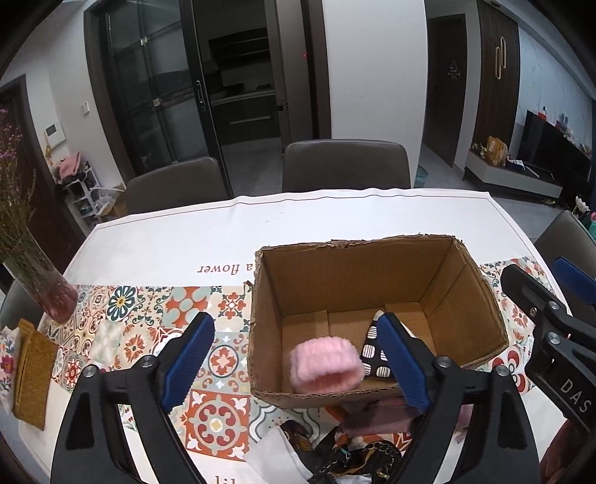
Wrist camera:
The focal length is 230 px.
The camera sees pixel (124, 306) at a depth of 38 centimeters.
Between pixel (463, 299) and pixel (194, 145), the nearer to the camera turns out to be pixel (463, 299).
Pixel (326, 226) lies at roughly 50 centimeters from the camera.
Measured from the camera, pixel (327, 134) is 122 centimeters away.
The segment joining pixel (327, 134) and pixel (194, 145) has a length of 92 centimeters.
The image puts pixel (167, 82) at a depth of 99 centimeters.
